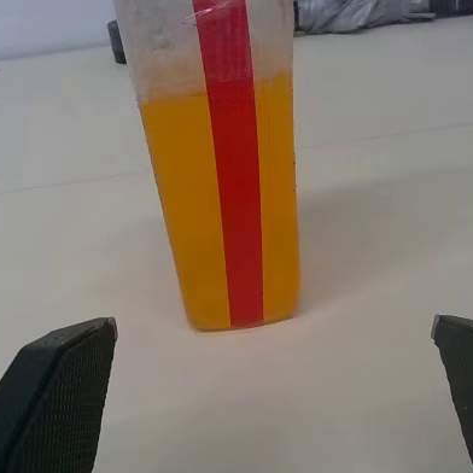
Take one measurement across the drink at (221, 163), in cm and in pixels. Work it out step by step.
Actual size ~ 4.2 cm
Edges: (152, 166), (294, 161)
Size in the image = sqrt((294 - 152)**2 + (166 - 161)**2) = 142 px
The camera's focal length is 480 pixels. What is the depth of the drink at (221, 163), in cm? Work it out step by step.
Distance from the camera = focal length * actual size / size in the image = 480 * 4.2 / 142 = 14.2 cm
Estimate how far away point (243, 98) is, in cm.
13.0
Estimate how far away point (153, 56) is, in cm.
12.5
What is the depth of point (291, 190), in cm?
14.6
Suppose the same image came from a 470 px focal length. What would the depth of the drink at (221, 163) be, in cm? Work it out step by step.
Distance from the camera = focal length * actual size / size in the image = 470 * 4.2 / 142 = 13.9 cm
